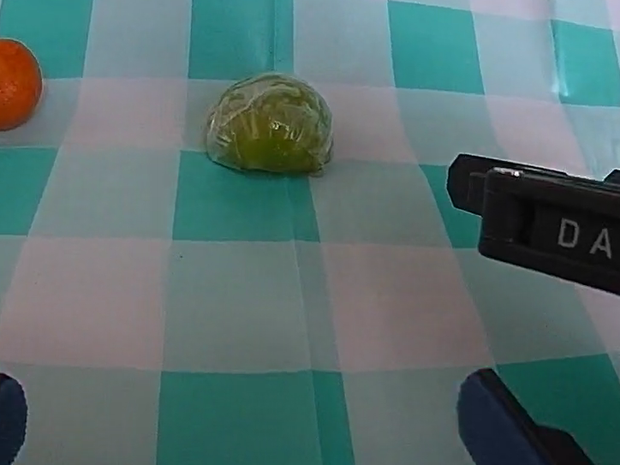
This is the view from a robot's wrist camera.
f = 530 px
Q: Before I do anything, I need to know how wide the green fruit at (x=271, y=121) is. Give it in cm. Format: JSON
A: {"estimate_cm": 5.4}
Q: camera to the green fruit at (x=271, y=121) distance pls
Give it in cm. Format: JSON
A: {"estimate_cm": 21.5}
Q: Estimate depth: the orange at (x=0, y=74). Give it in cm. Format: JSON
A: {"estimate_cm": 22.1}
